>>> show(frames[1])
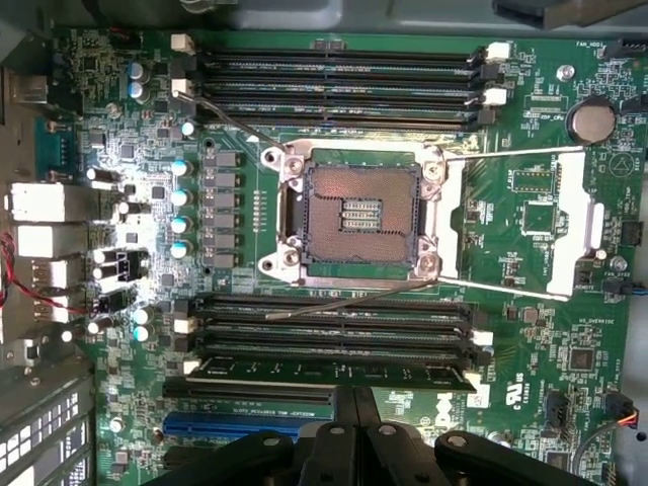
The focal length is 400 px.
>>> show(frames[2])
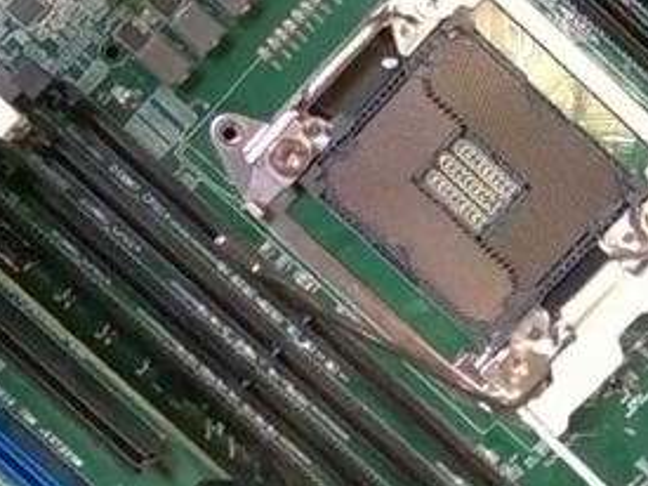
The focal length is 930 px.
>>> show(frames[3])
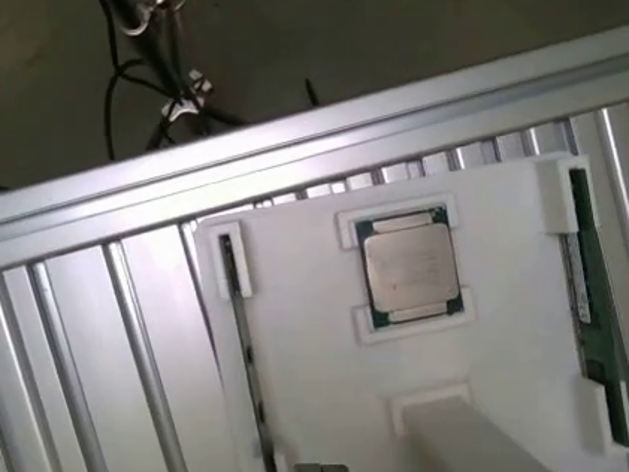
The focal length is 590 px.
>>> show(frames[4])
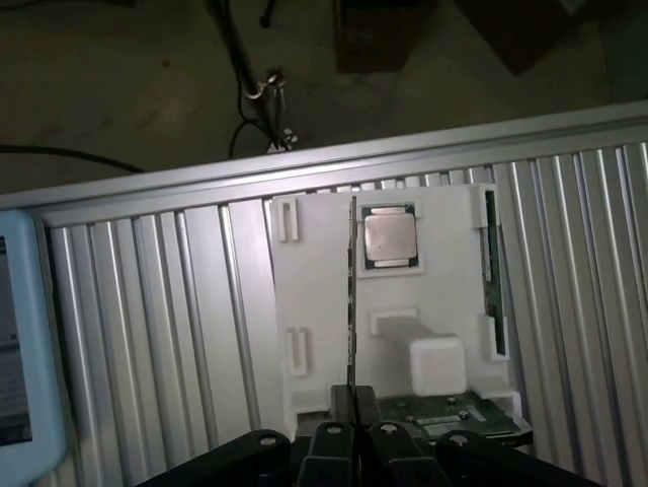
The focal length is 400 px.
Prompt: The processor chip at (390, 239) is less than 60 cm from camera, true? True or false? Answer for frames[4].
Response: True.

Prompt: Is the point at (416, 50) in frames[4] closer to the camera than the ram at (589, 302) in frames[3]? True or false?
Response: False.

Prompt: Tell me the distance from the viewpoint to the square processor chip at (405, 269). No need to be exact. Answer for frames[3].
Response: 28 cm.

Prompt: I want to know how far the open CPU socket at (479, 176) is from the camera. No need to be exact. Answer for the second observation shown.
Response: 22 cm.

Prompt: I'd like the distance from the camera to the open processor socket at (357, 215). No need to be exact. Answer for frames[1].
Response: 21 cm.

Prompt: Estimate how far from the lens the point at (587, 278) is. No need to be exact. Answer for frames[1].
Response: 20 cm.

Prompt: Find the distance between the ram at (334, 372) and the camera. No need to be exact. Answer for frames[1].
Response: 20 cm.

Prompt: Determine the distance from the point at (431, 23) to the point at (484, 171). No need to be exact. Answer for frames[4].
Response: 111 cm.

